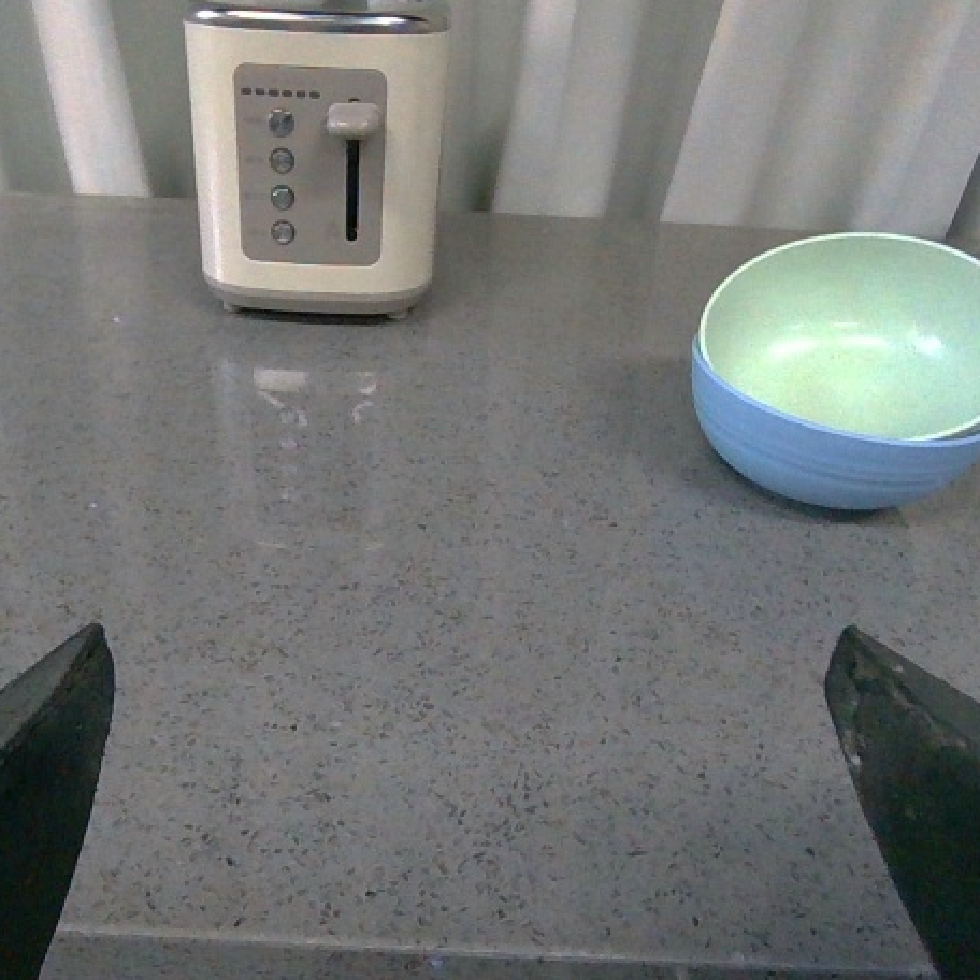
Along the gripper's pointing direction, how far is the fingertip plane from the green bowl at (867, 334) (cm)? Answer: 32.4 centimeters.
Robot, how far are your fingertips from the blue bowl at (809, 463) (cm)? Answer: 30.0 centimeters.
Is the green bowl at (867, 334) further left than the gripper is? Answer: No.
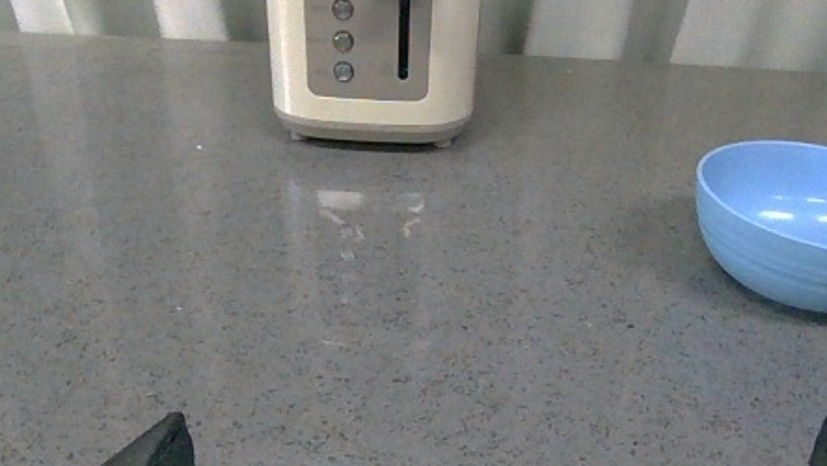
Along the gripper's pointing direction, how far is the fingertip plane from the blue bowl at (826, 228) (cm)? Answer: 31.3 centimeters.
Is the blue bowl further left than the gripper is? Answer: No.
